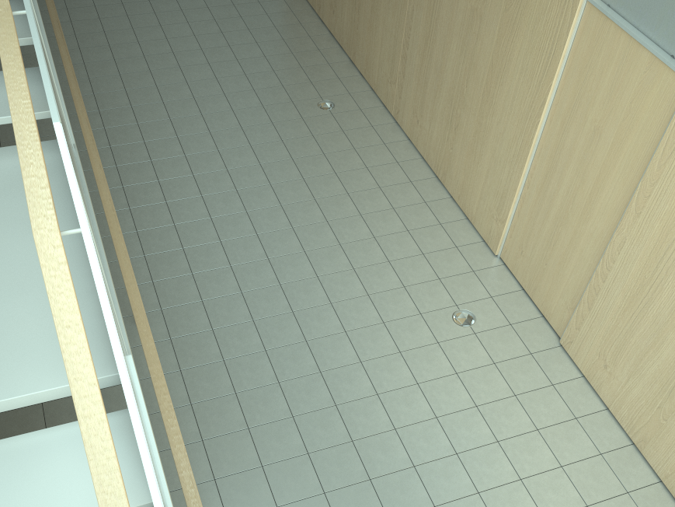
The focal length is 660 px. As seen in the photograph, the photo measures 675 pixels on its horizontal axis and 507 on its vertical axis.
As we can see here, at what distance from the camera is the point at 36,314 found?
2942 millimetres

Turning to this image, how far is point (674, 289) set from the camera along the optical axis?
13.3 ft

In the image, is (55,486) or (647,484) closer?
(55,486)

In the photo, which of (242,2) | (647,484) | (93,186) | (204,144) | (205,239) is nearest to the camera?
(647,484)

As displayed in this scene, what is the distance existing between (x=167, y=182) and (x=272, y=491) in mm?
3394

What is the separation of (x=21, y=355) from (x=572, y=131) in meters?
3.80

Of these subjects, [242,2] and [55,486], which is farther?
[242,2]

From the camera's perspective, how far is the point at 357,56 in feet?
26.7

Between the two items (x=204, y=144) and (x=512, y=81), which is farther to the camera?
(x=204, y=144)

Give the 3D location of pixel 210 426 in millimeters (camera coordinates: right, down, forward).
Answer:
(-870, 1155, 4385)

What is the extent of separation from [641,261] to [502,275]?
1.54 m

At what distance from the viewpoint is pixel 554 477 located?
167 inches

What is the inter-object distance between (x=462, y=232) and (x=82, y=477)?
14.3 feet

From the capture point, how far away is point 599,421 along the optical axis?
4633mm

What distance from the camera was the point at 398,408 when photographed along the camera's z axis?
4609 mm

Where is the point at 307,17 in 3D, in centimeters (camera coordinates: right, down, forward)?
(-37, -275, 907)

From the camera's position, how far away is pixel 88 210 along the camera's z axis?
3311 mm

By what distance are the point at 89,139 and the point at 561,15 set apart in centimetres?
338

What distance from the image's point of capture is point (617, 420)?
4629 mm

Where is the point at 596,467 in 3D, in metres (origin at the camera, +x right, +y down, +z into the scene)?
(1.78, 1.43, 4.33)

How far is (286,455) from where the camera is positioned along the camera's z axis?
424cm

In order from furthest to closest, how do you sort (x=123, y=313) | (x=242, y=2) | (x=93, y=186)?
(x=242, y=2) > (x=93, y=186) > (x=123, y=313)

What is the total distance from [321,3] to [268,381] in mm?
5634
